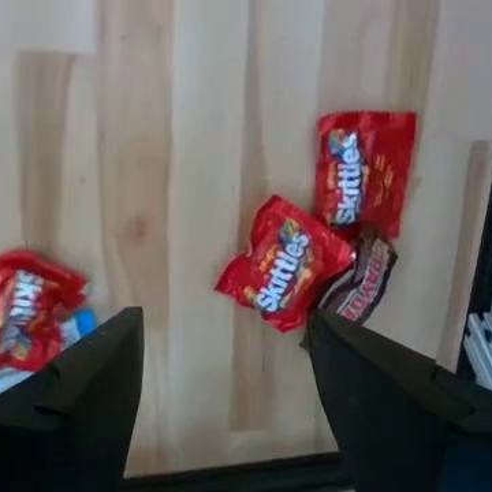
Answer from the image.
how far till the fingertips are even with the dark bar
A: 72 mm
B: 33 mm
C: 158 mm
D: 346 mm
C
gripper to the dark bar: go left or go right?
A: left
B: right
B
